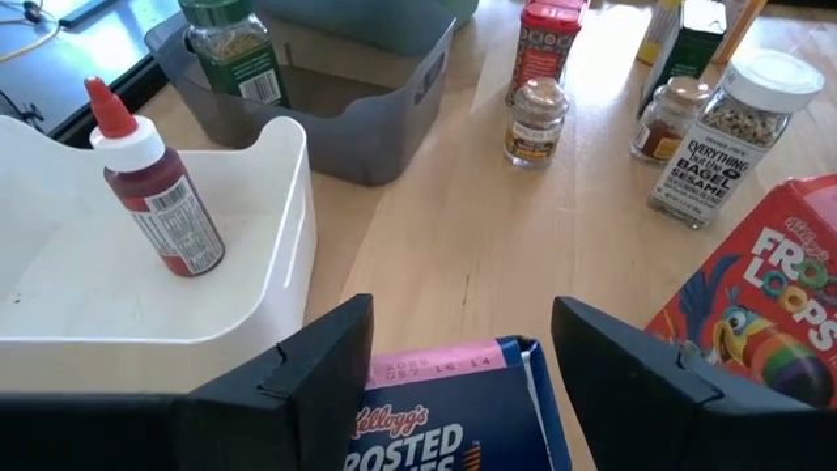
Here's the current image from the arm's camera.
Estimate the true distance between the small red-capped bottle at (147, 175) and the blue cereal box at (458, 414).
A) 193 mm
B) 367 mm
Answer: A)
Before I do anything, I need to know how wide the small red-capped bottle at (147, 175) is.
A) 58 mm
B) 34 mm
C) 98 mm
D) 166 mm
Answer: B)
How long is the small red-capped bottle at (147, 175) in actual size?
A) 205 mm
B) 116 mm
C) 362 mm
D) 641 mm
Answer: B)
Say the depth of the blue cereal box at (458, 414).
A) 56 mm
B) 95 mm
Answer: B)
